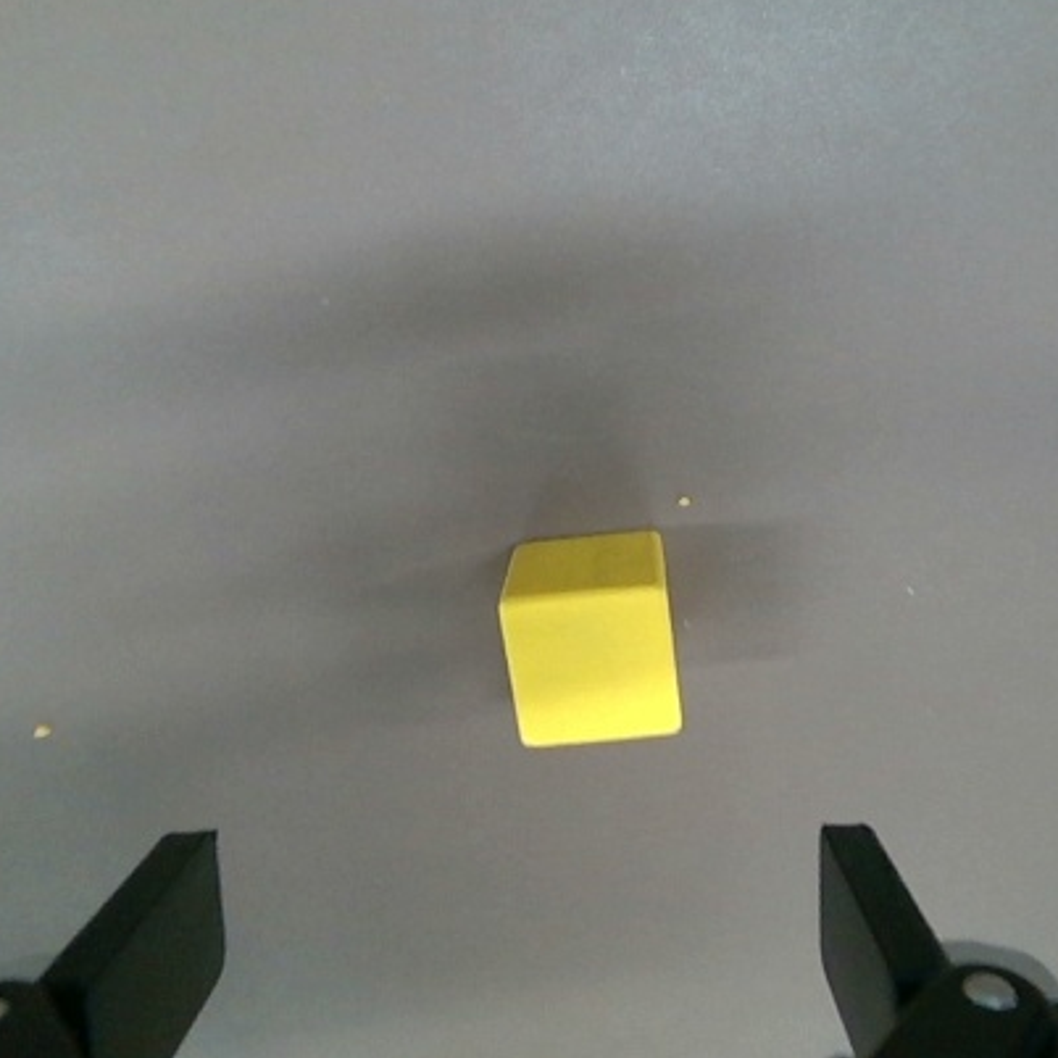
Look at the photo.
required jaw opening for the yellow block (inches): 2
